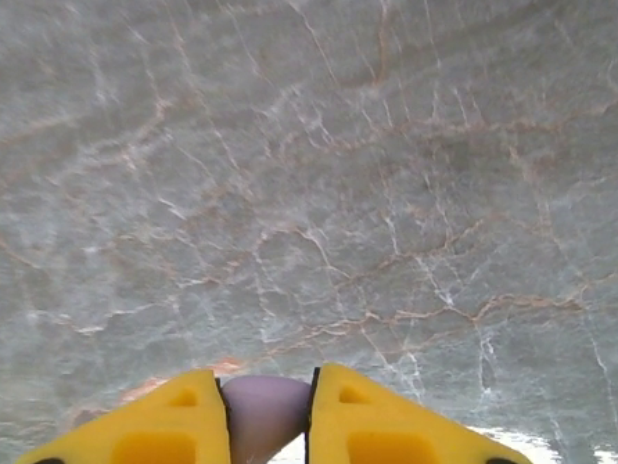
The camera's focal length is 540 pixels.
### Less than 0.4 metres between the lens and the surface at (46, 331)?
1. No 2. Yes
2

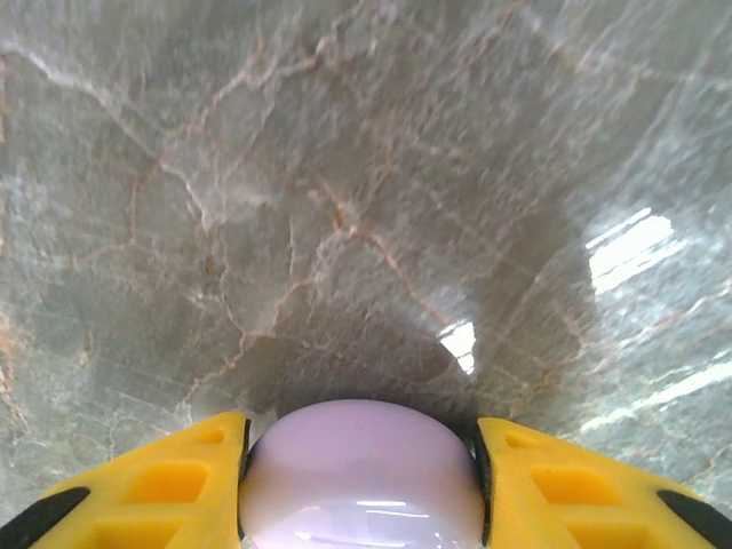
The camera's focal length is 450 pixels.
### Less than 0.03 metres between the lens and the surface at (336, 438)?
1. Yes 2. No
2

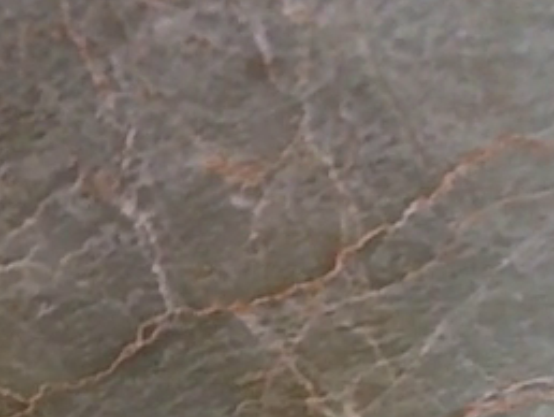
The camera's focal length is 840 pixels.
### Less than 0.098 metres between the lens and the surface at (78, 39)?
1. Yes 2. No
1

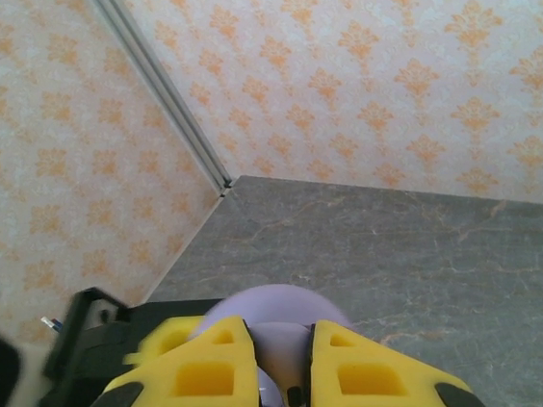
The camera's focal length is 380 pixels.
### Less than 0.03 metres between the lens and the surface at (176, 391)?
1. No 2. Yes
1

